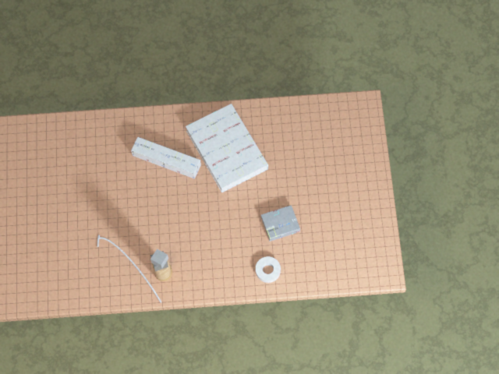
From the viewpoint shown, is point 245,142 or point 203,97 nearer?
point 245,142

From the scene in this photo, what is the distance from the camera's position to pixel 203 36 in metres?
4.407

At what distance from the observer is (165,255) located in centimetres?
299.1

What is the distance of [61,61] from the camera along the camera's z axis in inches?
172.15

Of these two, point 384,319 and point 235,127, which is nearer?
point 235,127

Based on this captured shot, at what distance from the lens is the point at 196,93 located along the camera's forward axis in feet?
14.161

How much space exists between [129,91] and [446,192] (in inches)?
48.62

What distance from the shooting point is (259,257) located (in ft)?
10.373

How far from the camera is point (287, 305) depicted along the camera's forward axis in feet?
13.152

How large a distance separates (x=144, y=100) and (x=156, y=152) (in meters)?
1.099

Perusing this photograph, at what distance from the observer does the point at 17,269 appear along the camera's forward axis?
10.351 feet

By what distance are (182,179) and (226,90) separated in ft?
3.701

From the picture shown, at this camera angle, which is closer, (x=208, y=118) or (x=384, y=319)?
(x=208, y=118)

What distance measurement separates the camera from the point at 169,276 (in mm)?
3128

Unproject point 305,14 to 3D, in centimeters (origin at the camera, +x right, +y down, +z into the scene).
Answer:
(21.5, -66.6, 443.9)

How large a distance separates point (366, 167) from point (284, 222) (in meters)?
0.294

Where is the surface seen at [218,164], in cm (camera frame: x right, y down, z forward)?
(-8.6, -6.5, 323.0)
